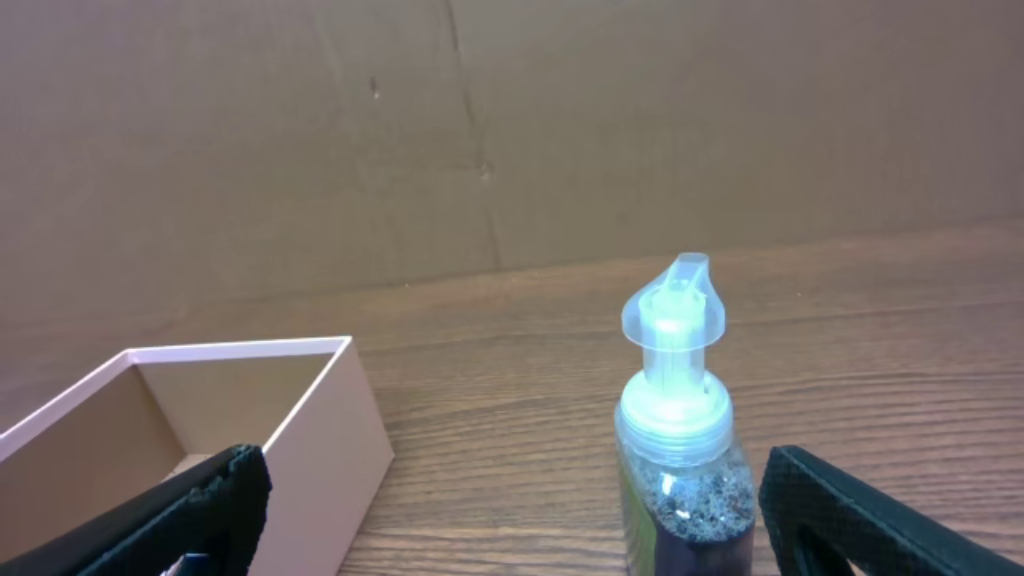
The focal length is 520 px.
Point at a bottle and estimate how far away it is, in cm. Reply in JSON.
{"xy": [684, 469], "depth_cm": 19.1}
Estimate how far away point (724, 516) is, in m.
0.183
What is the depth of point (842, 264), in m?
0.518
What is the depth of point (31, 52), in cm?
58.2
